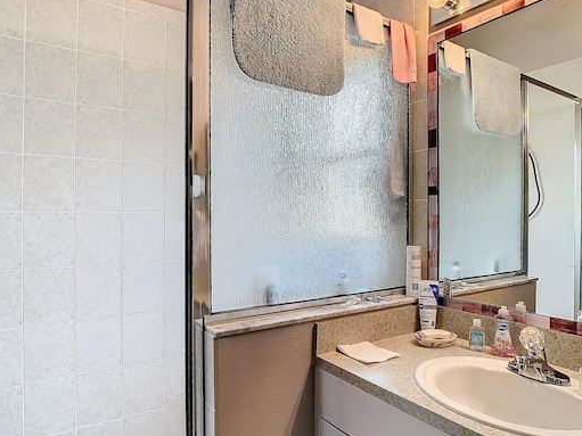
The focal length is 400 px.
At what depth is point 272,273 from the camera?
1306 mm

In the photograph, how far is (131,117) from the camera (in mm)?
2044

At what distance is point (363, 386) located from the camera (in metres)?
1.11

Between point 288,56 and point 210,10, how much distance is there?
0.27 meters

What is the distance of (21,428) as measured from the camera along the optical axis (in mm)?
1753

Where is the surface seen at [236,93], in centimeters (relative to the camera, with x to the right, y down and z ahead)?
(-17, -38, 125)

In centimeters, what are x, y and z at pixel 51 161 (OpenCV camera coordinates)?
(-109, -26, 184)

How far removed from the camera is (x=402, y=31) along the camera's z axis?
1627 millimetres

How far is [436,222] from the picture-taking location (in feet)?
5.24

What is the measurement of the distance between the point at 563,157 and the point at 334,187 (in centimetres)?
71

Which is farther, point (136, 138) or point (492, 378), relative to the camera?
point (136, 138)

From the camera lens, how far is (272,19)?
1272 millimetres

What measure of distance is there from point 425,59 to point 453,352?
114cm

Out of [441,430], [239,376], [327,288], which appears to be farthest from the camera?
[327,288]

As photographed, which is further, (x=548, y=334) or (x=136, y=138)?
(x=136, y=138)

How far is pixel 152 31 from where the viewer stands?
6.94 feet

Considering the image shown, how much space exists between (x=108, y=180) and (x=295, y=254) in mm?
1143

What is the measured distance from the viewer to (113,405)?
197 centimetres

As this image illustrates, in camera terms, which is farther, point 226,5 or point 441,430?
point 226,5

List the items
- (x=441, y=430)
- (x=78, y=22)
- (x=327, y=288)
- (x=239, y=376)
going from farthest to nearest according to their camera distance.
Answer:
(x=78, y=22) → (x=327, y=288) → (x=239, y=376) → (x=441, y=430)

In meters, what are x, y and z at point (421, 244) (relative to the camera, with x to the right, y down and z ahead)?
(0.53, 0.11, 1.64)

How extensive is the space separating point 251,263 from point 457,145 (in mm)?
932

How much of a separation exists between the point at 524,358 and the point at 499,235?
19.0 inches
